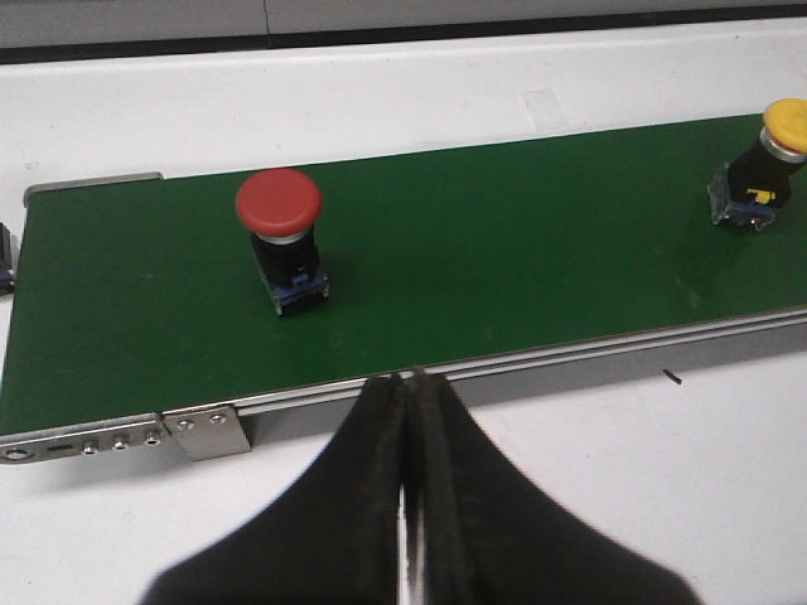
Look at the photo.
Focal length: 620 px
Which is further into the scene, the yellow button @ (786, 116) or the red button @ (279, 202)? The yellow button.
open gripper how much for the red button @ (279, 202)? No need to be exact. 0.04 meters.
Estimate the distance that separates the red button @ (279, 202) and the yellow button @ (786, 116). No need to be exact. 0.27 meters.
